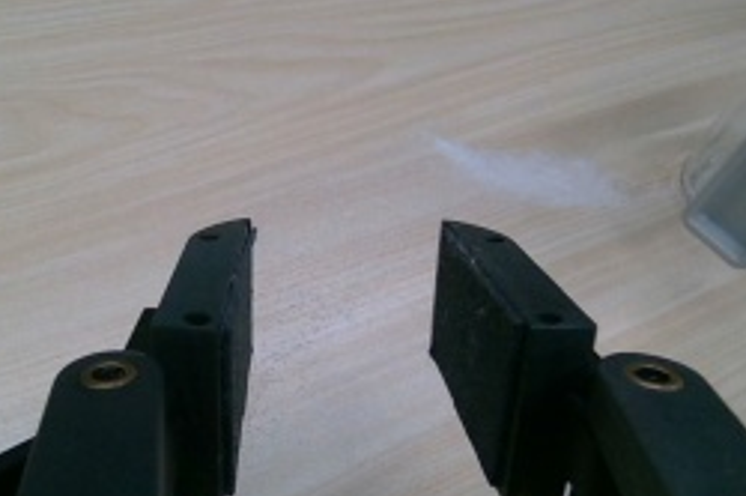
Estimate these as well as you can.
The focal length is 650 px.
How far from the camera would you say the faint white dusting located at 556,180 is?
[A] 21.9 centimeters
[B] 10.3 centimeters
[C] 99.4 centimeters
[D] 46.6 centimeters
A

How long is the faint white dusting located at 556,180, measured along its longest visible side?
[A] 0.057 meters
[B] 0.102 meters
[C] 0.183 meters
A

